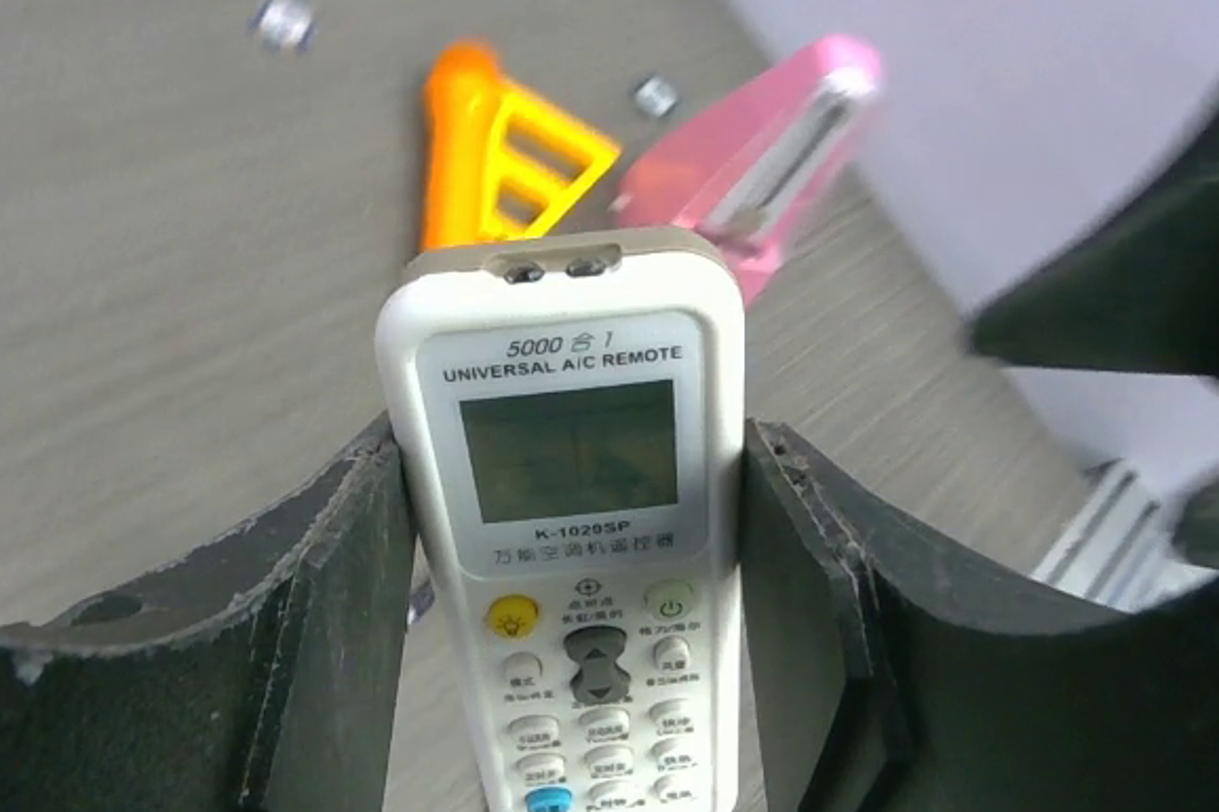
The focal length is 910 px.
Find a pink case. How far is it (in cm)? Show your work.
Position in the image: (758, 163)
Opposite edges: (704, 107), (827, 189)
Size in pixels = sqrt((827 - 704)^2 + (189 - 107)^2) = 148 px
True size: about 9.1 cm
Distance = focal length * true size / size in pixels = 910 * 9.1 / 148 = 56.0 cm
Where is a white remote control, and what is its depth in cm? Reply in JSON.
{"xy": [581, 513], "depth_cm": 13.4}
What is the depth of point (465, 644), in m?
0.15
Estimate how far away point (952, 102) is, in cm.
74.5
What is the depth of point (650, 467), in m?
0.13
